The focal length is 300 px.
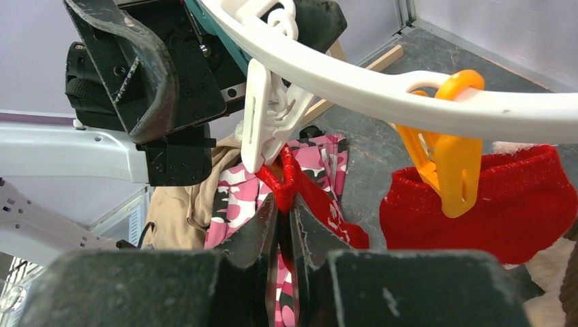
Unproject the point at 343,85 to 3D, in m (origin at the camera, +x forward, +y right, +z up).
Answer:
(0.083, 0.016, 0.022)

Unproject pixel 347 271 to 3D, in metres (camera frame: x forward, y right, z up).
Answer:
(0.034, 0.007, -0.012)

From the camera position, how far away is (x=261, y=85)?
10.9 centimetres

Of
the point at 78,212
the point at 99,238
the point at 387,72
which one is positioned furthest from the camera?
the point at 78,212

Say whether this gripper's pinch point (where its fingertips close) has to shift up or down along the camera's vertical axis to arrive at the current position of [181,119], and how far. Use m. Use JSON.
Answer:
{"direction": "up", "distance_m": 0.044}

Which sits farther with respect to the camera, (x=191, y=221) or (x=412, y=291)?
(x=191, y=221)

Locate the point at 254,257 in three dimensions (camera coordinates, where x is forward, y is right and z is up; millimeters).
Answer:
(72, -8, -23)

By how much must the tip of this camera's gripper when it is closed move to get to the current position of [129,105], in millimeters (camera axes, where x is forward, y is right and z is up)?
(9, -84, 48)

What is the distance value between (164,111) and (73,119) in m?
0.203

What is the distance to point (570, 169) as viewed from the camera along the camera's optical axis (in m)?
0.379

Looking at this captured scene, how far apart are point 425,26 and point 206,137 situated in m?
0.612

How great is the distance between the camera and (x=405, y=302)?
3.1 centimetres

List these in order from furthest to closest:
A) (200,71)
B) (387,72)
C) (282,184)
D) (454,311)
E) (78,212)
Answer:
(78,212) > (387,72) > (200,71) > (282,184) > (454,311)

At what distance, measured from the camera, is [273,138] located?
12.6 centimetres

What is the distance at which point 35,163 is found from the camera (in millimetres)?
267

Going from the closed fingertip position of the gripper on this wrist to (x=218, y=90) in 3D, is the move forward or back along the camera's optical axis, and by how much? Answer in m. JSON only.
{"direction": "forward", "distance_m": 0.037}

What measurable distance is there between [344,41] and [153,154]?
0.580m

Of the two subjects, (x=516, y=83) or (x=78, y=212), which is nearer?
(x=516, y=83)

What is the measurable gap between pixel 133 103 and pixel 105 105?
113 millimetres

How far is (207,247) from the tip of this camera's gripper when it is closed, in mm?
420

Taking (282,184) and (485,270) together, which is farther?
(282,184)

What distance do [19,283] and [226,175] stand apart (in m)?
0.710

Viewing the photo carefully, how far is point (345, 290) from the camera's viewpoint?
3.3 cm

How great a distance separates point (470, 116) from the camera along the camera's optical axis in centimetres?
7.6

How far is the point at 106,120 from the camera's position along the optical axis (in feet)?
0.856

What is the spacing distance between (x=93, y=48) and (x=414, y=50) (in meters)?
0.626

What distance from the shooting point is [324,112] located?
641 millimetres
